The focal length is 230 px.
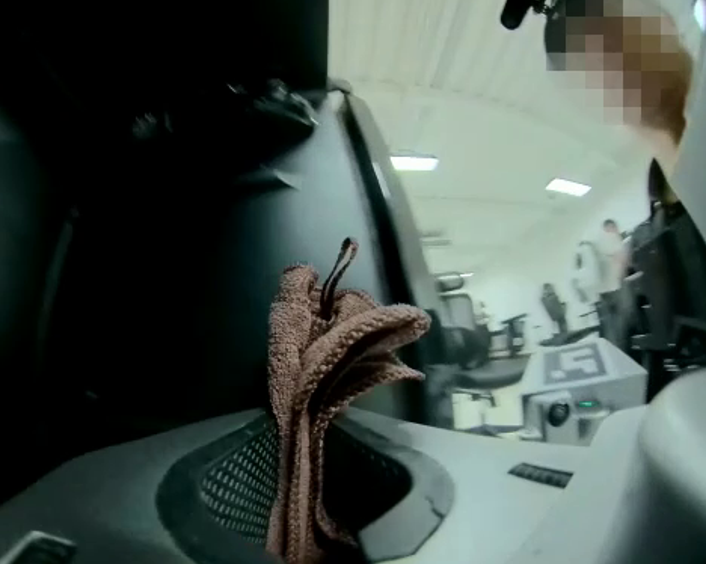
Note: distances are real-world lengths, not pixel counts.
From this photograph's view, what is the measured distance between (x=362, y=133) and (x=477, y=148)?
9.795ft

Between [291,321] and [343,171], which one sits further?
[343,171]

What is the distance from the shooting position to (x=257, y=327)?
143mm

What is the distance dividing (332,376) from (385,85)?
232.5 centimetres

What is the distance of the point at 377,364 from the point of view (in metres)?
0.103

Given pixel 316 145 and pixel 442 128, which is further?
pixel 442 128

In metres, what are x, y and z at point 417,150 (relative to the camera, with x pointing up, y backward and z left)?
(1.459, -2.380, -0.758)

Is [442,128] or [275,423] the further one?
[442,128]

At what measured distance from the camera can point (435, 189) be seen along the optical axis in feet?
10.100

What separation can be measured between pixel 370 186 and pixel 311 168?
0.192ft

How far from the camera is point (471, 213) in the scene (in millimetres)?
3562

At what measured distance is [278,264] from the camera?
161 millimetres

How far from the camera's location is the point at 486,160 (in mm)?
2608

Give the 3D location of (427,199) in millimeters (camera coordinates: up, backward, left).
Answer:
(1197, -3285, -1120)

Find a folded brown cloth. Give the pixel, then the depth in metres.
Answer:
(323, 358), 0.094 metres

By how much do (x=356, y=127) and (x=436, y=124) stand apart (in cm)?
248.2

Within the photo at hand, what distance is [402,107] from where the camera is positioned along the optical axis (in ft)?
6.097

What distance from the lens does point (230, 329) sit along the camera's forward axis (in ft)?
0.452
